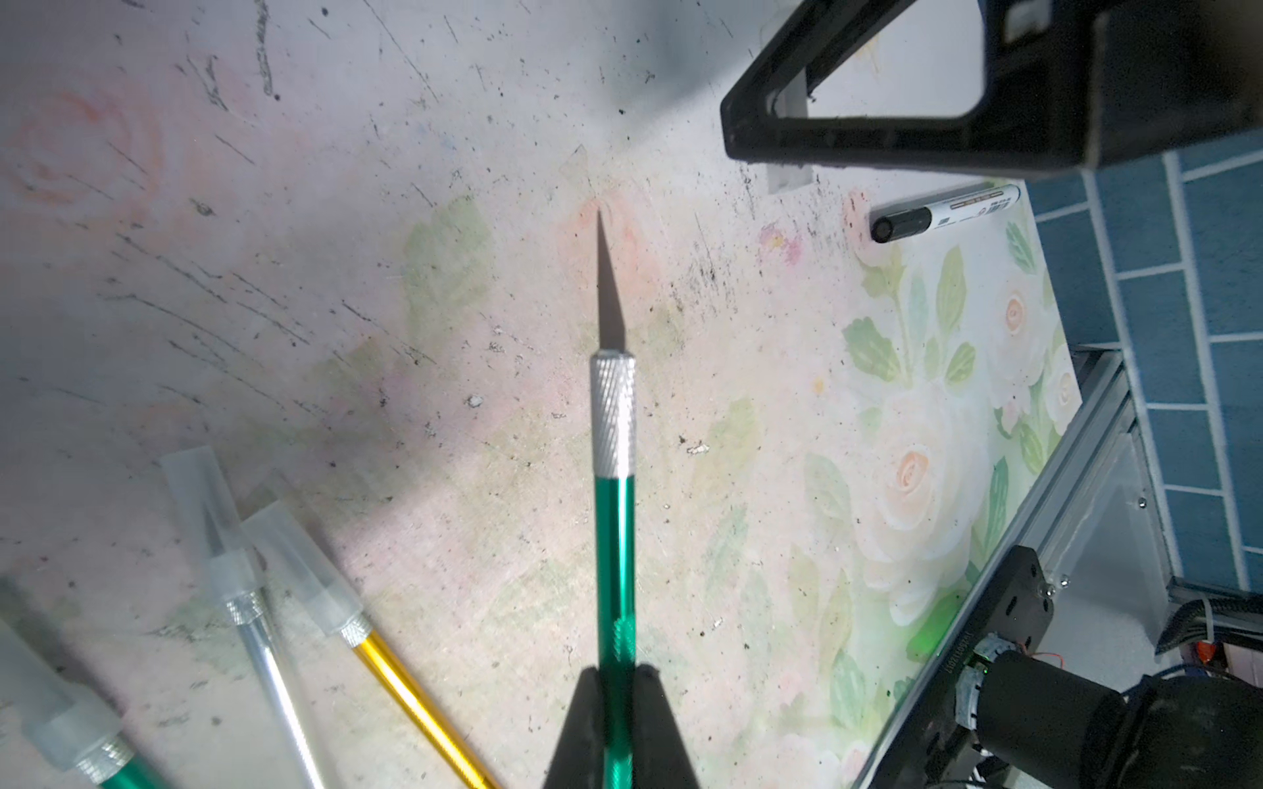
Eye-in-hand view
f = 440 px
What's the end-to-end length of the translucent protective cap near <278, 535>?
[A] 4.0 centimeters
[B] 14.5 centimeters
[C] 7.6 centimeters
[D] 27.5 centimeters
A
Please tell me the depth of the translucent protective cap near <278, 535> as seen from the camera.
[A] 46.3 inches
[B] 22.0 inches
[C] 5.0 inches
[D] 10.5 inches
C
